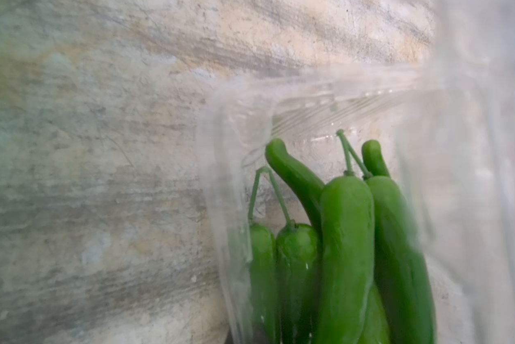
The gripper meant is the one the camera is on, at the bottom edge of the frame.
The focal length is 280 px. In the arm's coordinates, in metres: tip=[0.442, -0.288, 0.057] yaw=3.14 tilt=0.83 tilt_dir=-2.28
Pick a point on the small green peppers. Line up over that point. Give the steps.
Small green peppers: pixel (343, 285)
Spot straight below the gripper: (195, 307)
Gap right in the image ≈ 0.017 m
Gap up in the image ≈ 0.020 m
Image right, in the arm's axes = (cos(yaw), sin(yaw)) = (cos(3.14), sin(3.14)) = (-1.000, 0.002)
Image up, in the arm's axes = (-sin(yaw), cos(yaw)) = (-0.002, -1.000)
Move = gap right · image right + gap up · image up = 0.017 · (-1.000, 0.002) + 0.020 · (-0.002, -1.000) = (-0.017, -0.020) m
Target = tip + move = (0.442, -0.288) + (-0.017, -0.020) = (0.425, -0.308) m
Distance to move = √((-0.017)² + (-0.020)²) = 0.026 m
Lined up to begin with (within 0.02 m)? 0.026 ≥ 0.02, so no
